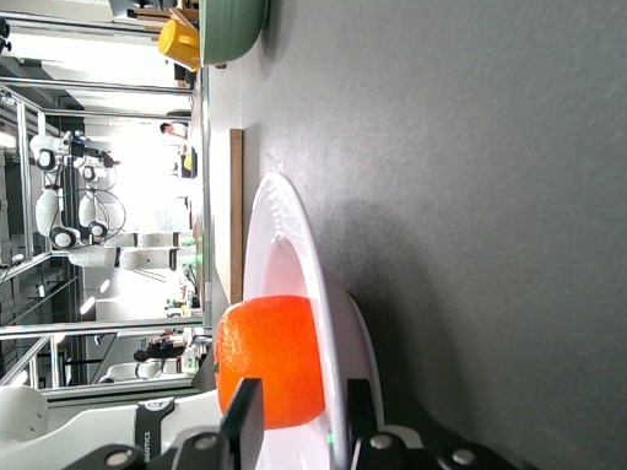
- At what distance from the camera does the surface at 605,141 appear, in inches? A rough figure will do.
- roughly 3 in
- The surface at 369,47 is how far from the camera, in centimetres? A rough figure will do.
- roughly 20 cm
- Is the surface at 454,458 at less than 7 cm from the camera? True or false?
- false
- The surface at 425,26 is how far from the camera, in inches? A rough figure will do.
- roughly 6 in
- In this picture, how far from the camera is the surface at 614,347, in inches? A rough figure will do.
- roughly 3 in
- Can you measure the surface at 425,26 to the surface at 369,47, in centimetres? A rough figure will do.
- roughly 5 cm
